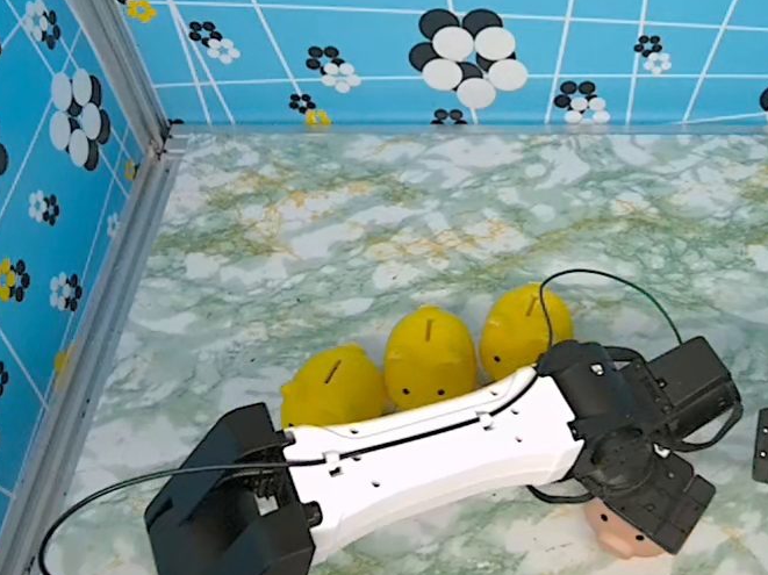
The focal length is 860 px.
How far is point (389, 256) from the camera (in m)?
1.093
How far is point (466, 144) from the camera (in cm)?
121.9
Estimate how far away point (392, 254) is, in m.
1.093
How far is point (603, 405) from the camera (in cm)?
55.6
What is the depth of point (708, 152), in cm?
120.5
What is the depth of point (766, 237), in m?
1.108
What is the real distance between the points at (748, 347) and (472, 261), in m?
0.352
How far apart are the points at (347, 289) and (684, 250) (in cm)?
43.0
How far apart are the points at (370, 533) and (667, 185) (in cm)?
77.4
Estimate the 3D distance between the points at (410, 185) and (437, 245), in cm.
11.2
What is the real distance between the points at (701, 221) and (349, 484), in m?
0.756
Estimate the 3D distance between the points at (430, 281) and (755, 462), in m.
0.457
